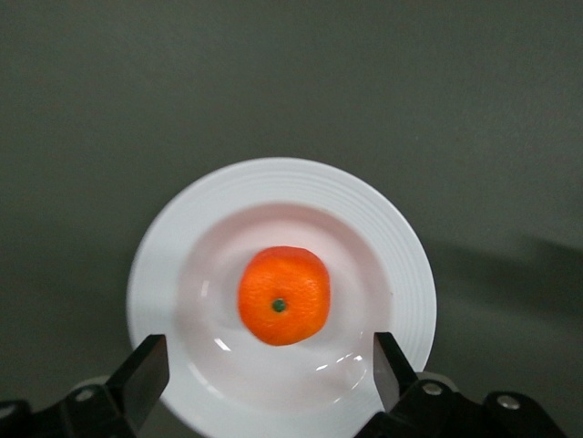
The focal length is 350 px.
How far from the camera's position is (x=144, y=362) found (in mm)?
127

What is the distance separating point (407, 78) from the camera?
0.863 feet

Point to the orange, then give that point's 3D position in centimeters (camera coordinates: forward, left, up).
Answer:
(283, 294), at (21.9, 0.6, -4.4)

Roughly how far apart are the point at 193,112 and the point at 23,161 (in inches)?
5.65

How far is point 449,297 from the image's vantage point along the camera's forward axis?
27.7 centimetres

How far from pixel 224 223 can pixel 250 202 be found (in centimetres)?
2.5

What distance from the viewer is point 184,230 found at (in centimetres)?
24.8

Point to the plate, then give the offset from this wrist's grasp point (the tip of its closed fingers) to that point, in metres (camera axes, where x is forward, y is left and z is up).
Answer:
(401, 265), offset (0.083, -0.085, 0.033)

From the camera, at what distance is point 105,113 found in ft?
0.90

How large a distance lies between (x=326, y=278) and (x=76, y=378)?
0.23 m

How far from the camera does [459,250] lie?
0.27 meters

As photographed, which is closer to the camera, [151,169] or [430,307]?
[430,307]

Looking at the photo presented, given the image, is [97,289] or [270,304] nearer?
[270,304]

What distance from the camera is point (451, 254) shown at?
27.4 centimetres

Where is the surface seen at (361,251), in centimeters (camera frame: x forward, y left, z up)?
(25.6, -4.8, -2.1)

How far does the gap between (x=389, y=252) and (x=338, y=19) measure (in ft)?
0.58

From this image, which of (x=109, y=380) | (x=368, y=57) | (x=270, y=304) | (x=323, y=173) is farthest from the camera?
(x=368, y=57)

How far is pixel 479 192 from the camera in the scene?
26.9 centimetres

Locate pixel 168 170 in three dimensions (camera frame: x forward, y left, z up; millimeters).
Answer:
(276, 98, 41)
